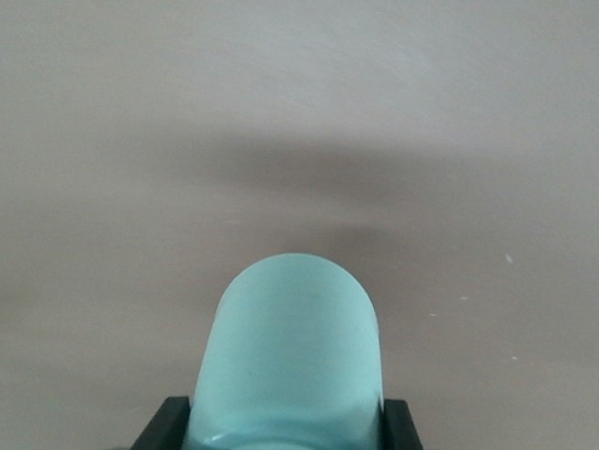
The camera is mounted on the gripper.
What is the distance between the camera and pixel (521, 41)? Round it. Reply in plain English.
Roughly 0.31 metres from the viewpoint.
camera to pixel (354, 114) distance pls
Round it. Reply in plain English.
Roughly 0.32 metres from the viewpoint.
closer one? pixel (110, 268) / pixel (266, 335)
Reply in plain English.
Pixel (266, 335), I think.
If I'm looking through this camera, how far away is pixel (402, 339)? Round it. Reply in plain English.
Pixel (402, 339) sits about 0.36 metres away.
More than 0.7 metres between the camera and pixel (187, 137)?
No
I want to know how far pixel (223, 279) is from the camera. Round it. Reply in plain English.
Estimated at 0.36 metres.
